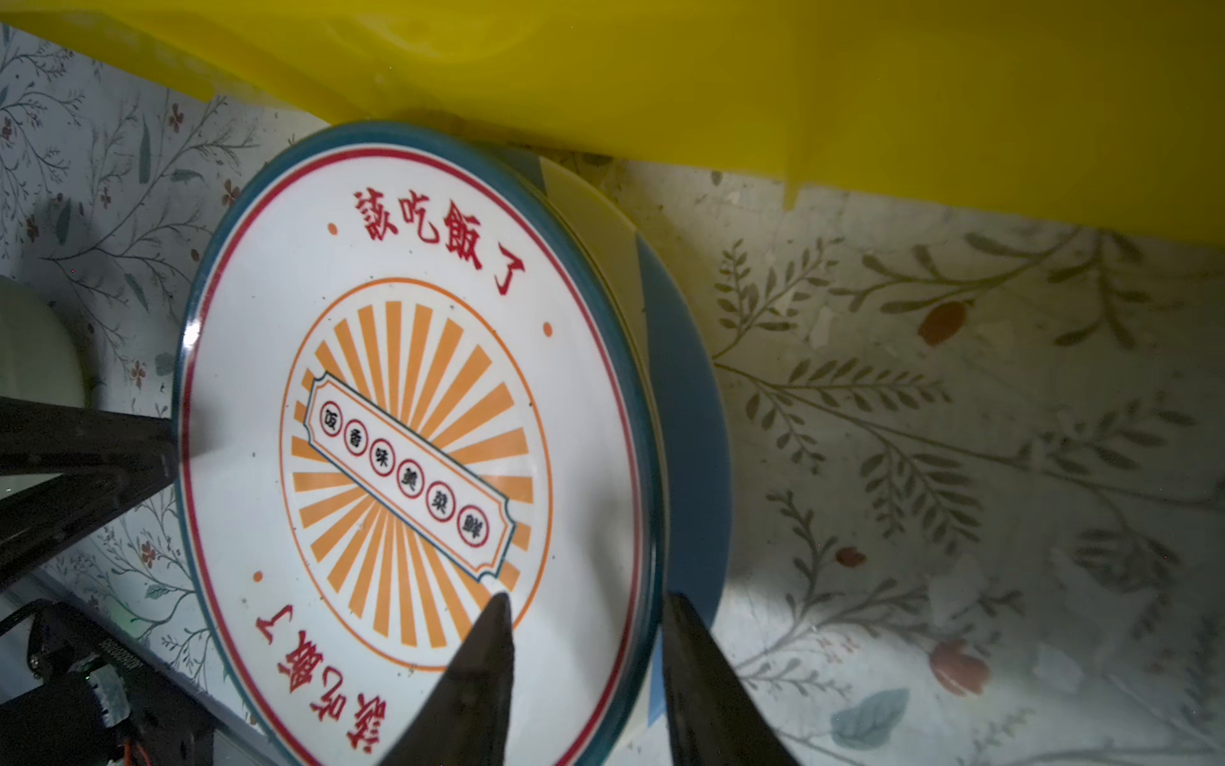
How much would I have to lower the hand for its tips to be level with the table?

46 mm

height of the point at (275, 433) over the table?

24 mm

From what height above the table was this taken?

130 mm

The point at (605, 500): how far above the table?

32 mm

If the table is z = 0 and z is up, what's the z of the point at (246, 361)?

29 mm

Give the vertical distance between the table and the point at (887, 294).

0 mm

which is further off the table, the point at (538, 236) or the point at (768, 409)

the point at (538, 236)

